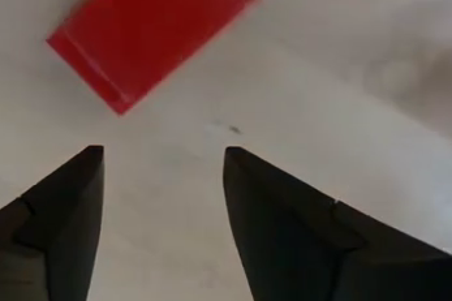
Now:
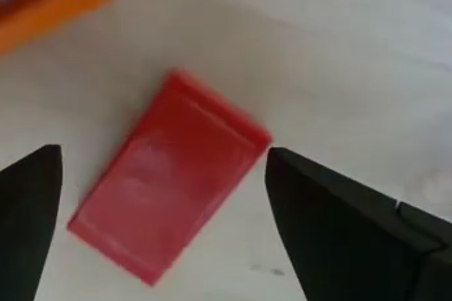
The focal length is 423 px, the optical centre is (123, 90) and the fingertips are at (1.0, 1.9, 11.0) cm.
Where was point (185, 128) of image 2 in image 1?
out of view
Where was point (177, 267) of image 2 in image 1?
[148, 100]
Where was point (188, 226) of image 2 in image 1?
[169, 58]
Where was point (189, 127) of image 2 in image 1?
out of view
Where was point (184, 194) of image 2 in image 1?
[177, 23]
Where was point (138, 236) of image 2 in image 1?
[122, 57]
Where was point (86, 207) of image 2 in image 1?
[73, 22]
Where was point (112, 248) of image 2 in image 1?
[92, 70]
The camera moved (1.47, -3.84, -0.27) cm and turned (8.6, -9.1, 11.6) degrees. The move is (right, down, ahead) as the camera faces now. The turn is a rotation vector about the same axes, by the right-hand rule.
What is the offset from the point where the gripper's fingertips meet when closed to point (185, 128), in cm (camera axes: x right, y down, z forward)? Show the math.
Match in image 1: out of view, so can't triangulate
Estimated depth ≈ 12.6 cm
Right of the camera = (x - centre x) · depth / focal length = (185 - 123) · 12.6 / 423 = 1.8 cm
Down from the camera = (y - centre y) · depth / focal length = (128 - 90) · 12.6 / 423 = 1.1 cm
From the fingertips = (right, down, depth) - fingertips = (1.8, 1.1, 12.6) - (1.0, 1.9, 11.0) = (0.8, -0.8, 1.6) cm
Between the fingers? no
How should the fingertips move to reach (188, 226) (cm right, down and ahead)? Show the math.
Match in image 1: (169, 58)
Lens distortion: small
Without the rotation = (169, 58) rotated by (-8.6, 9.1, -11.6) degrees = (237, 106)
Disparity in y = 106 - 226 = -120 px
Pixels from centre = 106 - 90 = 16 px
Depth = (focal length · move down - pixels from centre · move ahead) / disparity = (423 · (-3.84) - 16 · (-0.27)) / (-120) = (-1624.32 - (-4.32)) / (-120) = -1620 / (-120) = 13.5 cm
Right of the camera = (x - centre x) · depth / focal length = (188 - 123) · 13.5 / 423 = 2.1 cm
Down from the camera = (y - centre y) · depth / focal length = (226 - 90) · 13.5 / 423 = 4.3 cm
From the fingertips = (right, down, depth) - fingertips = (2.1, 4.3, 13.5) - (1.0, 1.9, 11.0) = (1.1, 2.4, 2.5) cm
Between the fingers? no
